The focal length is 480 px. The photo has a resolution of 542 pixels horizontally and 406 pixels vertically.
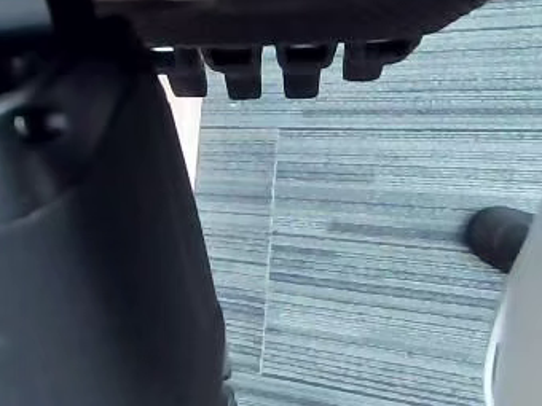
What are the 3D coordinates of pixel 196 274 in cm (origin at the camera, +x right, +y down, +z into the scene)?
(-1.0, 1.0, 6.8)

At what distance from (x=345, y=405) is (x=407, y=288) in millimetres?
156

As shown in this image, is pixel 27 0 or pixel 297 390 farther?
pixel 297 390

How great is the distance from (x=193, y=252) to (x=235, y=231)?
0.572 metres

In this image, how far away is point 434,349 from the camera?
56.9 cm

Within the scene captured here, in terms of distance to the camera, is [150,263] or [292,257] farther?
[292,257]

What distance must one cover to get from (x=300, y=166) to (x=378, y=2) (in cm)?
56.2

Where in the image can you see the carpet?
(447, 169)

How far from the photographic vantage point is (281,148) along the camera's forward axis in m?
0.623

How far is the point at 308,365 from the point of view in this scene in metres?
0.609

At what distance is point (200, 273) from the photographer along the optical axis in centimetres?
6.9

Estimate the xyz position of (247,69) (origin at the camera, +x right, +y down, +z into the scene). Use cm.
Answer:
(-0.5, -3.0, 10.4)

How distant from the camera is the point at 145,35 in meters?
0.060

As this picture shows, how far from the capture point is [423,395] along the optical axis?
0.572 m

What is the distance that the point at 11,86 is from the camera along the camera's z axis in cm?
4.6

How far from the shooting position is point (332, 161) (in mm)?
604

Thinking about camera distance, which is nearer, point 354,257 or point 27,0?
point 27,0

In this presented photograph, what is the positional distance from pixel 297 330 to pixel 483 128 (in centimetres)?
32.7
